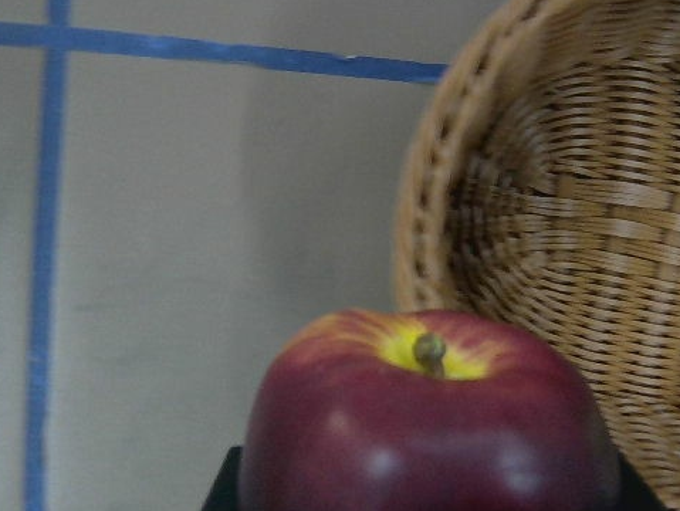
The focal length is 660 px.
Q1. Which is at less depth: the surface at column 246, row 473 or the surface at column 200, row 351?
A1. surface at column 246, row 473

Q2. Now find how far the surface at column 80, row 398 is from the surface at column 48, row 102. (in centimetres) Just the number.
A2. 13.4

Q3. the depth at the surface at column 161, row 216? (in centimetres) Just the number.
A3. 30.4

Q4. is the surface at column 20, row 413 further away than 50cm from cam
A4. No

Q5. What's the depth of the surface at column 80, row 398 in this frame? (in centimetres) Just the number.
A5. 31.2

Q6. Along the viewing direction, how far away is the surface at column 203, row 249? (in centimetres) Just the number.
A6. 30.8

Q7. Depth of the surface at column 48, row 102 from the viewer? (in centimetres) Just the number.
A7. 29.1

